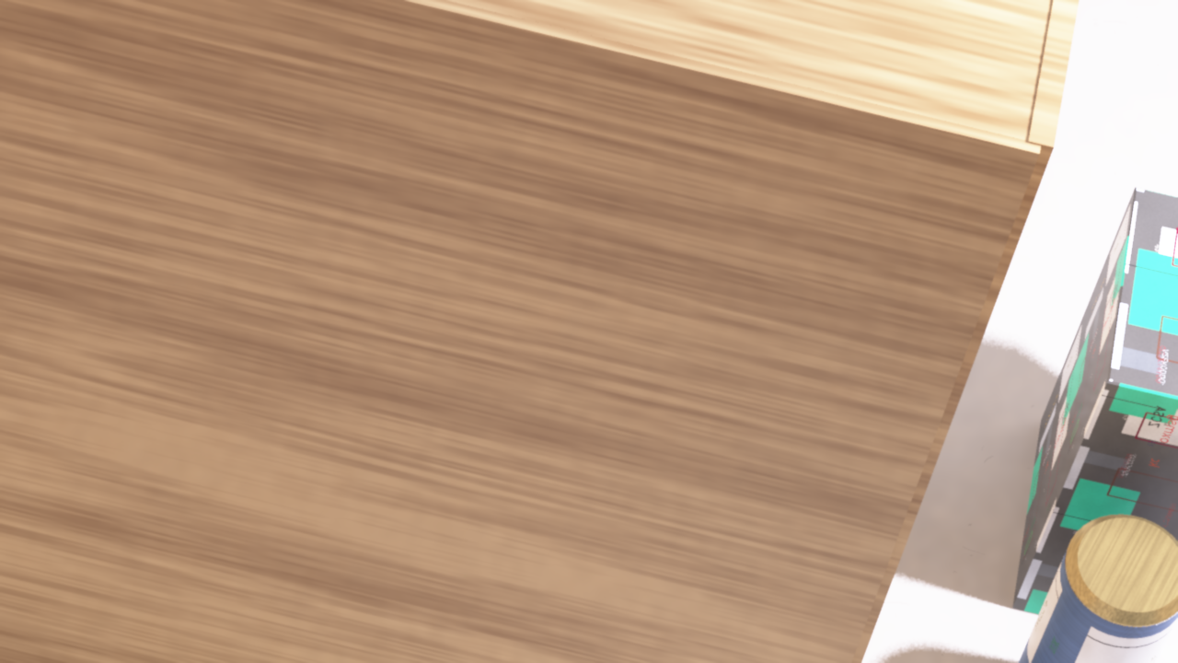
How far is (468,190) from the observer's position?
5.085 feet

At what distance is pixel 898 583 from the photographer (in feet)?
6.637

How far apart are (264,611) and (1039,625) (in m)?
0.339

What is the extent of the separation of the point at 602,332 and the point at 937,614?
1.500ft

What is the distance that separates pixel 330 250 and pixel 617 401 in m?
0.119

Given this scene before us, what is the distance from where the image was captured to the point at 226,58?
1.517 metres

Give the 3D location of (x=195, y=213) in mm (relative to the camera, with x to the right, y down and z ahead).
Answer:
(-136, -41, 1591)

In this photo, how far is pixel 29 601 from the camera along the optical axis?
6.000 feet

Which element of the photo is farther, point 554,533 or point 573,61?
point 554,533

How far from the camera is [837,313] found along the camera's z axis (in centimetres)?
156.6

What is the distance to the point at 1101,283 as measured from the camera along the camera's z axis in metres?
1.971

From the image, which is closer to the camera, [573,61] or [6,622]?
[573,61]

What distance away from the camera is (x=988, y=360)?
2096 mm

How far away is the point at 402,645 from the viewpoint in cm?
180.0

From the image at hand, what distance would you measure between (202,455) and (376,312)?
131 mm

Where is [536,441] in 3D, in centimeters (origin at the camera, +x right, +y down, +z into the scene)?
(-1.9, 4.0, 166.5)

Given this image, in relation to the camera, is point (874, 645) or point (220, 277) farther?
point (874, 645)

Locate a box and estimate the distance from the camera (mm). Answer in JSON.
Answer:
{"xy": [1112, 401], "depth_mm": 1883}
